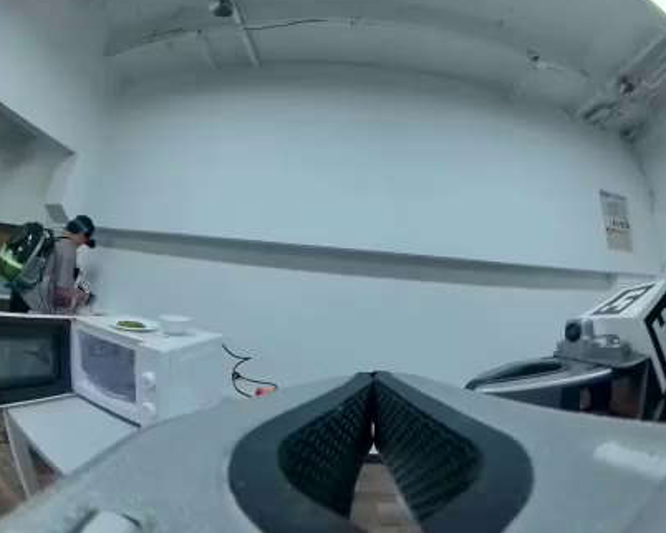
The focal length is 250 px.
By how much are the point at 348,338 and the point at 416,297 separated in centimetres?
54.2

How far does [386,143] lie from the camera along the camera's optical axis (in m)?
1.68

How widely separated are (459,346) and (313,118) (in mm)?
2015

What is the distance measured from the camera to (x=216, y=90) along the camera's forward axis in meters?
1.91

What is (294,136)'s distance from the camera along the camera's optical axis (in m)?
1.76

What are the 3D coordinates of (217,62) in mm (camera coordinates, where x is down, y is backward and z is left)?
(-1851, -1863, 1144)

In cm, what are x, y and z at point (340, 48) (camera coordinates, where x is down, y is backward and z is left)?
(-182.0, -169.0, 0.6)

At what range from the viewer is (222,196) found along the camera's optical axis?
176.2 centimetres

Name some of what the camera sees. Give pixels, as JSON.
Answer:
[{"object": "microwave", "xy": [135, 364]}]

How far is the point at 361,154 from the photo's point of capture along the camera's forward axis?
168.7 centimetres

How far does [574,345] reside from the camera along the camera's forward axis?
0.483ft

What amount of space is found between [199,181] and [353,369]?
1.78 m

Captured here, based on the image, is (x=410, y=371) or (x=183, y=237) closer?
(x=410, y=371)

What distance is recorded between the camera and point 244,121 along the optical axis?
1.83 m

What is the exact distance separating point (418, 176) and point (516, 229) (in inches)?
32.54

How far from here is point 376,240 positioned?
5.229 feet

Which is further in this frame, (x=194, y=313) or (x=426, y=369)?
(x=194, y=313)
